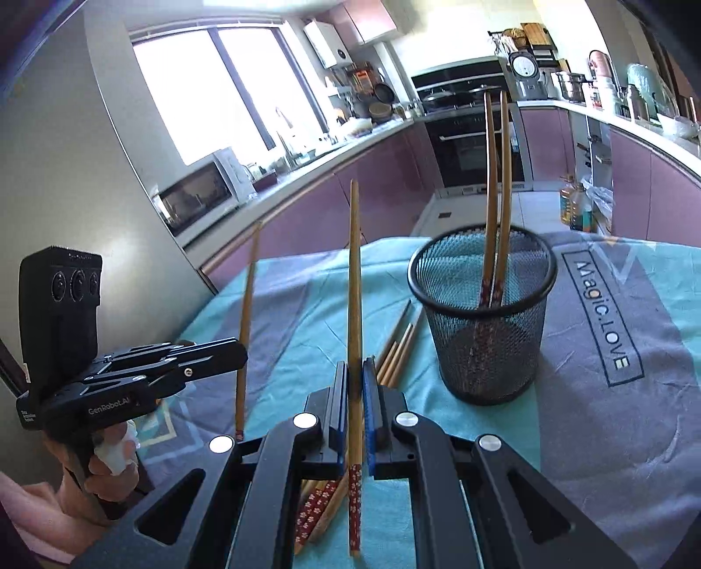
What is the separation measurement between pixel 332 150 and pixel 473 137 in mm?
1179

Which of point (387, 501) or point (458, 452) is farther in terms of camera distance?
point (387, 501)

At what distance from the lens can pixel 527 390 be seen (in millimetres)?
156

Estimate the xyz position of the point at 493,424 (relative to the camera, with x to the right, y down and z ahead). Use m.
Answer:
(0.095, 0.082, 0.150)

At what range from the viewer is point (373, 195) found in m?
1.36

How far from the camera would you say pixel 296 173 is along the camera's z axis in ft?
3.46

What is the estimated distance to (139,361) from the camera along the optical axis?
0.439 ft

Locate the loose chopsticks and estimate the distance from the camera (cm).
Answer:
(401, 346), 22.4 cm

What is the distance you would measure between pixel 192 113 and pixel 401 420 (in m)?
1.76

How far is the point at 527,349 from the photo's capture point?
0.13 metres

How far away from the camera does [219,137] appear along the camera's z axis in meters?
1.24

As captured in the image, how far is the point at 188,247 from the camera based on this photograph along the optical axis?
28.71 inches

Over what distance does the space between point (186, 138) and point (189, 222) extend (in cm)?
78.3

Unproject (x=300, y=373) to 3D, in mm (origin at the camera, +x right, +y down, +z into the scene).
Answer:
(-52, 70, 260)

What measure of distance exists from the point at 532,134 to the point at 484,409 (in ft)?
7.51

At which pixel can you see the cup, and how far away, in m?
[482,315], 0.112 m

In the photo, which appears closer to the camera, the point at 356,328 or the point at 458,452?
the point at 458,452

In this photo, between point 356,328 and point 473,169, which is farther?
point 473,169

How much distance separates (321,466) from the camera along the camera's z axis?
0.210 feet
